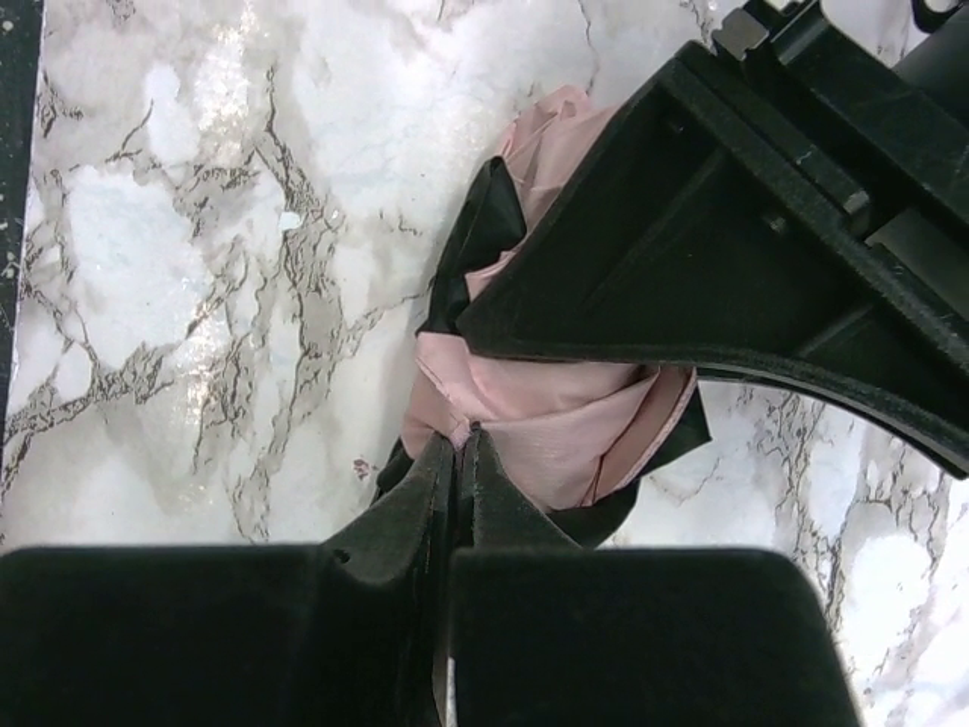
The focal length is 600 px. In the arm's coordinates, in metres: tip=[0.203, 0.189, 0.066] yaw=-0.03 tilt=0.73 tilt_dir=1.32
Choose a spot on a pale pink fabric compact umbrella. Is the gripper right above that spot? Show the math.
Pale pink fabric compact umbrella: at (573, 427)
Where the gripper would land: (440, 401)
Offset right in the picture ≈ 0.027 m
Offset up in the picture ≈ 0.004 m
Picture right, in the arm's axes = (cos(yaw), sin(yaw)) = (cos(-0.03), sin(-0.03)) = (1.000, -0.030)
Picture up, in the arm's axes = (-sin(yaw), cos(yaw)) = (0.030, 1.000)
Move = offset right * picture right + offset up * picture up = 0.027 * (1.000, -0.030) + 0.004 * (0.030, 1.000) = (0.027, 0.003) m
Goal = tip + move = (0.203, 0.189) + (0.027, 0.003) = (0.230, 0.192) m
Length of the move = sqrt(0.027^2 + 0.003^2) = 0.027 m
Lined up (within 0.02 m)? 0.027 >= 0.02, so no
